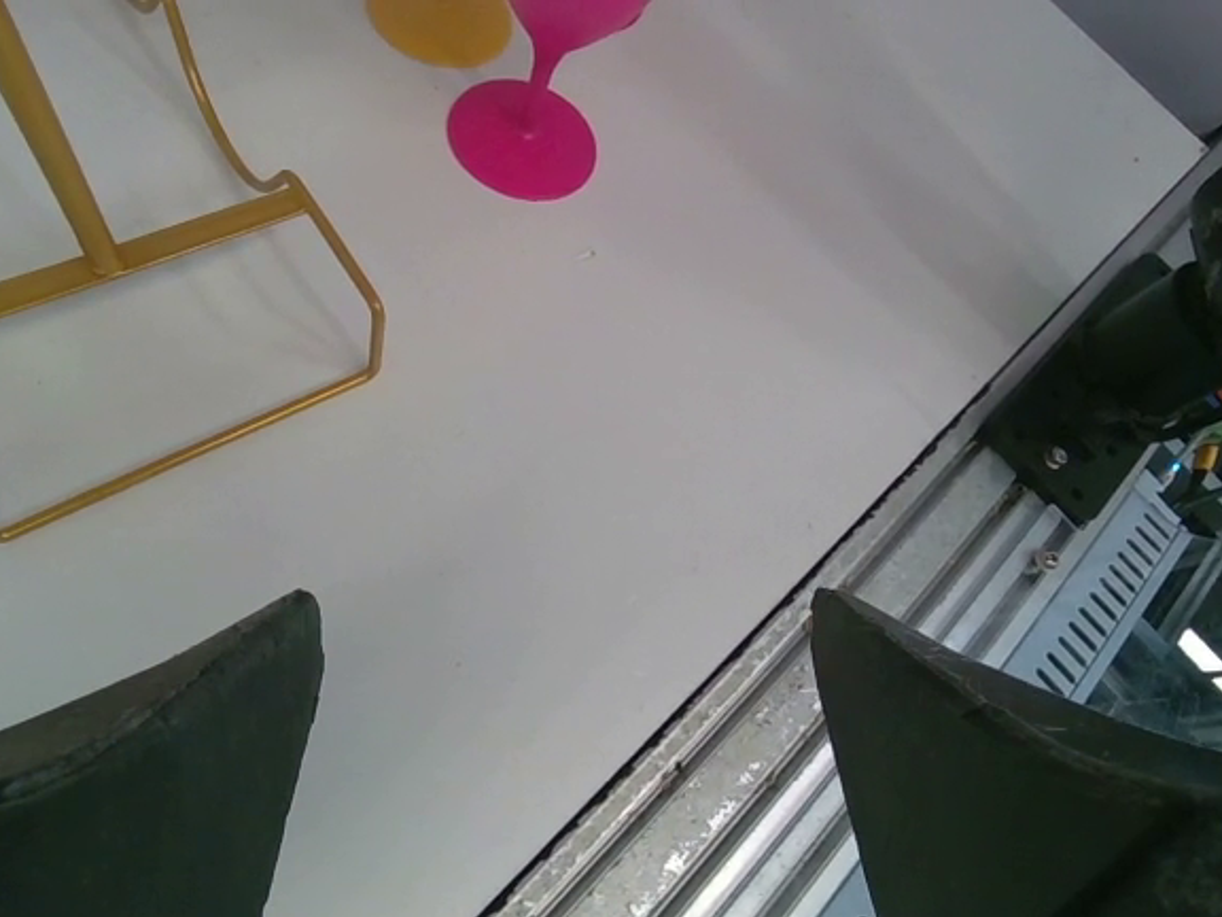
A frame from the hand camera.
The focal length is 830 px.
**Question:** Jaw opening for the thin pink disc?
**Answer:** Approx. 4.9 centimeters.

**Question:** Longest visible extent of the thin pink disc?
**Answer:** Approx. 7.3 centimeters.

